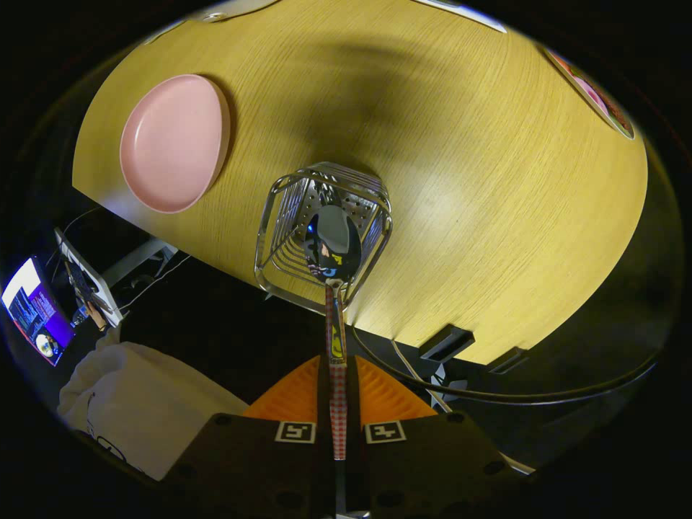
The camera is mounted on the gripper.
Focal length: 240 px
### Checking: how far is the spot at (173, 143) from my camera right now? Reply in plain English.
About 7.7 inches.

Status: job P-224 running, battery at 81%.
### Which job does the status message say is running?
P-224

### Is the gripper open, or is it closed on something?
The gripper is closed on the handle of a spoon.

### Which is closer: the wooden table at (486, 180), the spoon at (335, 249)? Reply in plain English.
The spoon sits closer.

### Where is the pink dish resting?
The pink dish is on the wooden table.

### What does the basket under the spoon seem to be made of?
Shiny metal

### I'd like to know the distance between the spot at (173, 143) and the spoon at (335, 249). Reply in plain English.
roughly 10.3 inches

